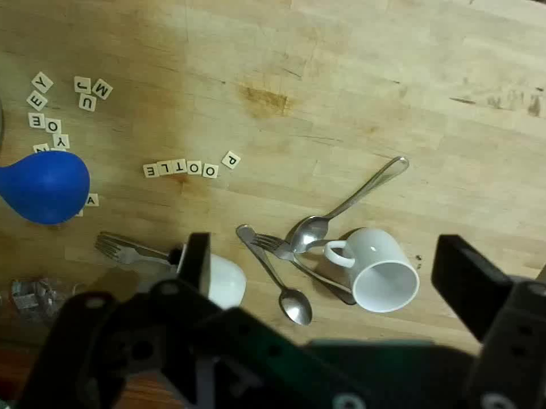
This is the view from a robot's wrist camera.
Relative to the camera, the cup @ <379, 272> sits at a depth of 559 mm.
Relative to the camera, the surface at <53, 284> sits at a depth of 609 mm.
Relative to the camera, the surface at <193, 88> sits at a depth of 492 mm.
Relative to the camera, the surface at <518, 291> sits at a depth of 120 mm.
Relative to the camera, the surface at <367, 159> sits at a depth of 549 mm.
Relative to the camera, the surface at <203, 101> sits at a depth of 500 mm.
